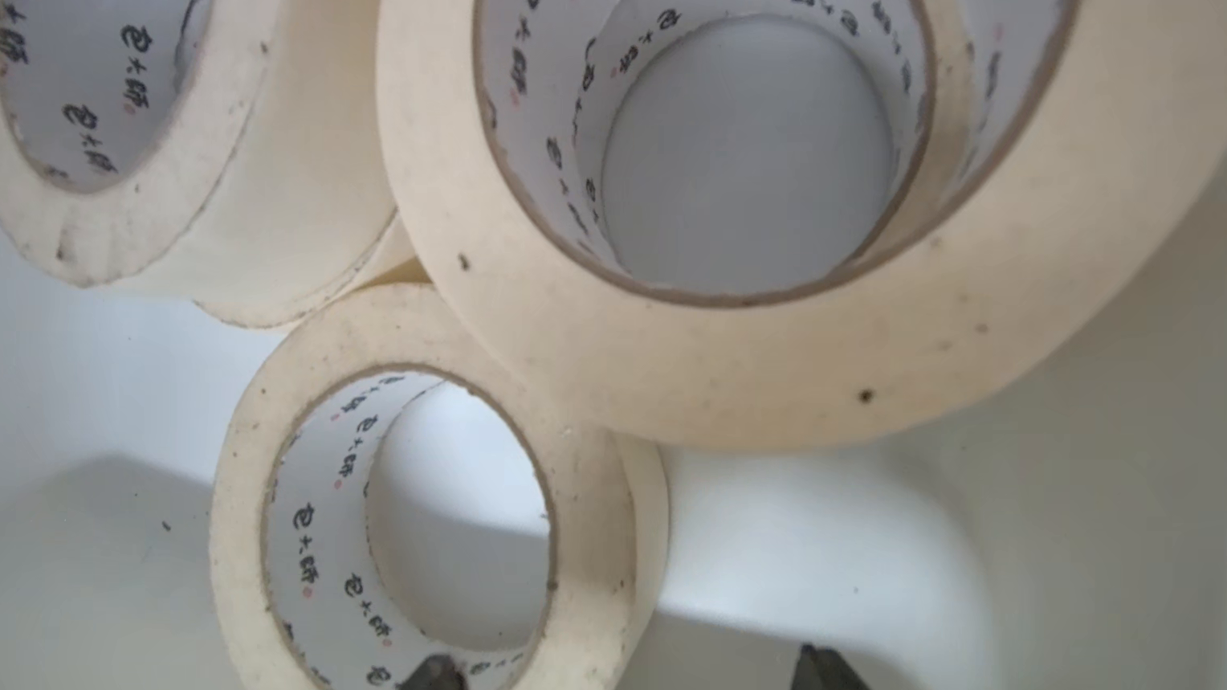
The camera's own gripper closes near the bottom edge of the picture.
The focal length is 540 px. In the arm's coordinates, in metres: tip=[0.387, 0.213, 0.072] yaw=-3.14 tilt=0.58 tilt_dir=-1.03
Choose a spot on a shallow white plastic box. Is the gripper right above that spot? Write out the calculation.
Shallow white plastic box: pixel (19, 648)
Going straight down, the gripper lands at: (698, 576)
Gap right in the image ~ -0.207 m
Gap up in the image ~ -0.030 m
Image right, in the arm's axes = (cos(yaw), sin(yaw)) = (cos(-3.14), sin(-3.14)) = (-1.000, -0.002)
Image up, in the arm's axes = (-sin(yaw), cos(yaw)) = (0.002, -1.000)
Move = gap right * image right + gap up * image up = -0.207 * (-1.000, -0.002) + (-0.030) * (0.002, -1.000) = (0.207, 0.030) m
Goal = tip + move = (0.387, 0.213) + (0.207, 0.030) = (0.594, 0.243) m
Length of the move = sqrt(0.207**2 + 0.030**2) = 0.209 m
Lined up (within 0.02 m)? 0.209 >= 0.02, so no
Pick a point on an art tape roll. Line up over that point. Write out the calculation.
Art tape roll: pixel (1106, 6)
Going straight down, the gripper lands at: (698, 576)
Gap right in the image ~ 0.061 m
Gap up in the image ~ 0.088 m
Image right, in the arm's axes = (cos(yaw), sin(yaw)) = (cos(-3.14), sin(-3.14)) = (-1.000, -0.002)
Image up, in the arm's axes = (-sin(yaw), cos(yaw)) = (0.002, -1.000)
Move = gap right * image right + gap up * image up = 0.061 * (-1.000, -0.002) + 0.088 * (0.002, -1.000) = (-0.061, -0.088) m
Goal = tip + move = (0.387, 0.213) + (-0.061, -0.088) = (0.326, 0.125) m
Length of the move = sqrt((-0.061)**2 + (-0.088)**2) = 0.107 m
Lined up before the move (within 0.02 m)? 0.107 >= 0.02, so no
